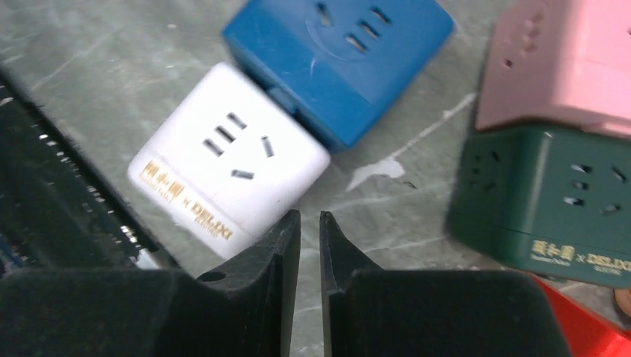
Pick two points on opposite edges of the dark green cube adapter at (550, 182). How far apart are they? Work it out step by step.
Real size ~ 5.5 cm
Edge pixels: (535, 273), (560, 127)
Size in the image = sqrt((560 - 535)**2 + (273 - 127)**2) = 148 px
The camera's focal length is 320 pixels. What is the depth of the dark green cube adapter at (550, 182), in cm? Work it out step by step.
Depth = focal length * real size / size in the image = 320 * 5.5 / 148 = 11.9 cm
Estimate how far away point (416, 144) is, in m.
0.175
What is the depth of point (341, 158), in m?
0.176
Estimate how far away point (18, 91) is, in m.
0.170
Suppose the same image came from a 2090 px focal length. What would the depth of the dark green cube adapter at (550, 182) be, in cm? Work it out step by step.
Depth = focal length * real size / size in the image = 2090 * 5.5 / 148 = 77.7 cm
